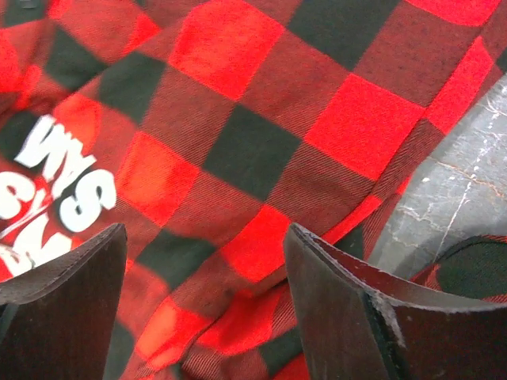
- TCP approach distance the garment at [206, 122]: 2.1 in.
